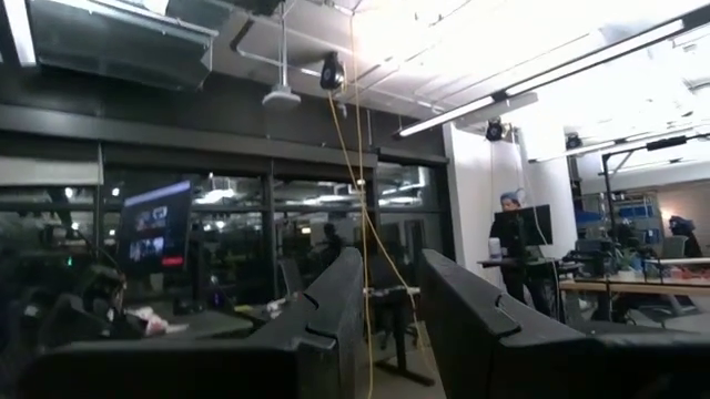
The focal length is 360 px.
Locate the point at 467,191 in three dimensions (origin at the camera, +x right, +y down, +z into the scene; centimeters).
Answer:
(161.6, -13.8, 551.2)

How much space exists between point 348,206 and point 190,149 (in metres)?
1.997

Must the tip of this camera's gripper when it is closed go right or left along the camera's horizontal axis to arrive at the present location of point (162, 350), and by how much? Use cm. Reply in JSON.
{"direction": "left", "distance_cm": 3.0}

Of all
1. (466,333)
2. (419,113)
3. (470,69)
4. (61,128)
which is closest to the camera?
(466,333)

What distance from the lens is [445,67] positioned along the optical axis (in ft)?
13.191

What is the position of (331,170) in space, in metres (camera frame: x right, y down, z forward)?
(-0.390, -0.380, 4.557)

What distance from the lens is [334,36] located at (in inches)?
134.38

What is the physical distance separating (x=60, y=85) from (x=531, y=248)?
414.8cm

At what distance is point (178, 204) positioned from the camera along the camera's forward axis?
1.254 m

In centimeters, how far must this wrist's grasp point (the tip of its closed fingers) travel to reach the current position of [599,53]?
289.4

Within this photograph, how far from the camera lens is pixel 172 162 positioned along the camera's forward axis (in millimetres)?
3467

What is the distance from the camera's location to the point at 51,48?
102.55 inches

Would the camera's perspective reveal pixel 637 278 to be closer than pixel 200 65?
Yes

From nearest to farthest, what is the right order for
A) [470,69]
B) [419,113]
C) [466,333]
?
1. [466,333]
2. [470,69]
3. [419,113]

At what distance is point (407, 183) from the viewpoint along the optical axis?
5.351 metres

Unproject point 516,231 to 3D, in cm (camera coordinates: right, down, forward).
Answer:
(136.5, 27.4, 317.6)

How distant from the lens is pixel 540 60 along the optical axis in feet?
12.778

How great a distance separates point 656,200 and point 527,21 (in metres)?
3.000

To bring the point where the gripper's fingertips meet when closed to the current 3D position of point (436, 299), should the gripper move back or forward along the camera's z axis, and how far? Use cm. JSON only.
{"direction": "back", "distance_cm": 2.3}

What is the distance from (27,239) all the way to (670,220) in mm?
6634

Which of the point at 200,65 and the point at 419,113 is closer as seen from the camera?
the point at 200,65

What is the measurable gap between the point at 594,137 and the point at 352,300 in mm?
6144

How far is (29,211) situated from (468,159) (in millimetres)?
5176

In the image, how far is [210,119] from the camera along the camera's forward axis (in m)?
3.683

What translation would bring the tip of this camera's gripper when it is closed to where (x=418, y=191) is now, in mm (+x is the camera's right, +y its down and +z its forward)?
(850, -155, 5360)

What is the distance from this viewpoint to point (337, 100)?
15.387 feet

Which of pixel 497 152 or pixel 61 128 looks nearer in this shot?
pixel 61 128
